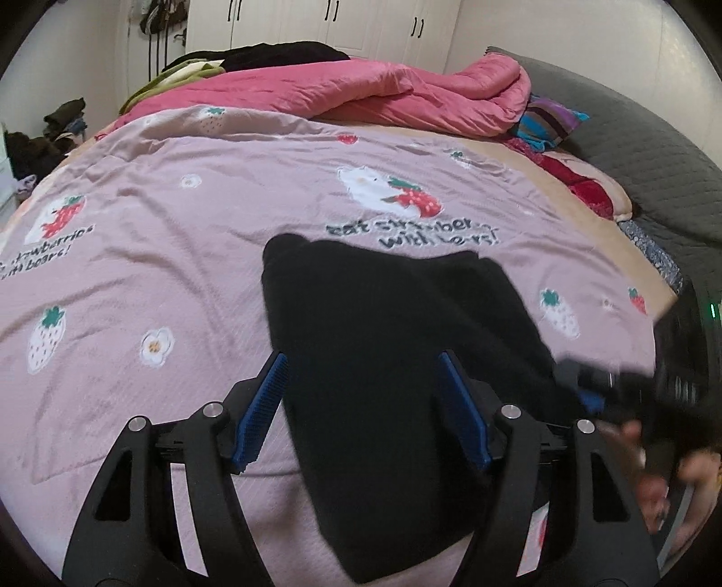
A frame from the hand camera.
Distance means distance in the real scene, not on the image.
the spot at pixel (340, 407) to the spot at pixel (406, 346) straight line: 5.5 centimetres
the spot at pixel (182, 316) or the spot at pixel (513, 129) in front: the spot at pixel (182, 316)
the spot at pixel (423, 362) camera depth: 15.8 centimetres
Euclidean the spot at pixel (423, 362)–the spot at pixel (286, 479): 11.4 centimetres
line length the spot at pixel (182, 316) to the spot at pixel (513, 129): 142.1 centimetres
